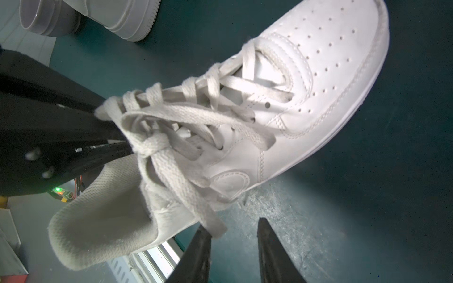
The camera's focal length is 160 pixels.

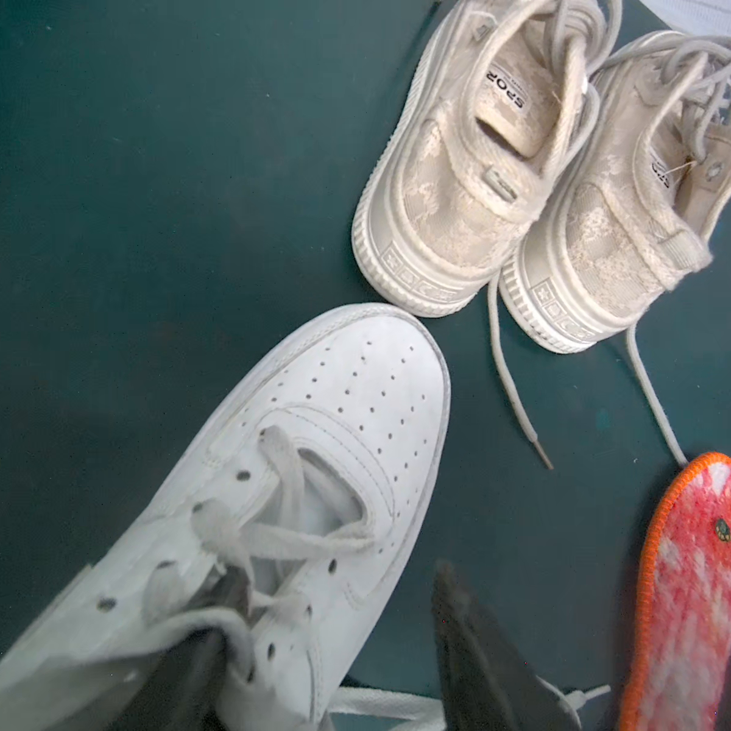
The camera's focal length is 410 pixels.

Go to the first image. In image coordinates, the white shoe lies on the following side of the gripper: right.
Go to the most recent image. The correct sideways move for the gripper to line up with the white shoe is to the right.
